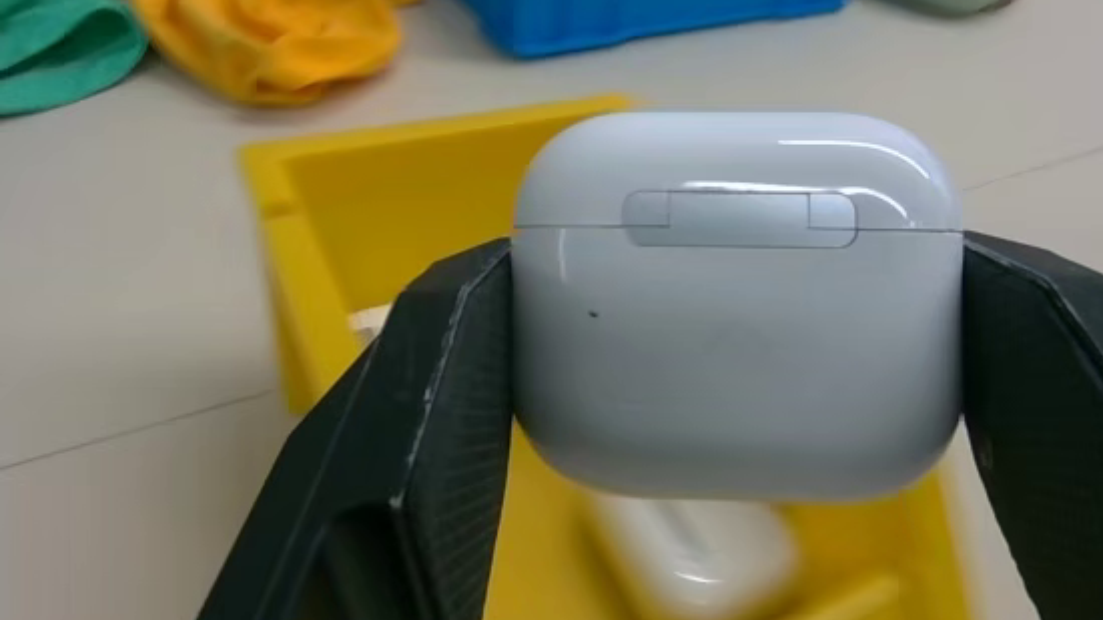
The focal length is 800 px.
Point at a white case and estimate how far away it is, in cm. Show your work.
Pixel: (737, 299)
Endpoints: (514, 306), (959, 306)
Apparent size = 959 - 514 = 445 px
Physical size ≈ 5.0 cm
Depth = focal length × physical size / apparent size = 800 × 5.0 / 445 = 9.0 cm
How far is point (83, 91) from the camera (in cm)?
37.0
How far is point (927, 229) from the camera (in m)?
0.085
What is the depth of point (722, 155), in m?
0.086
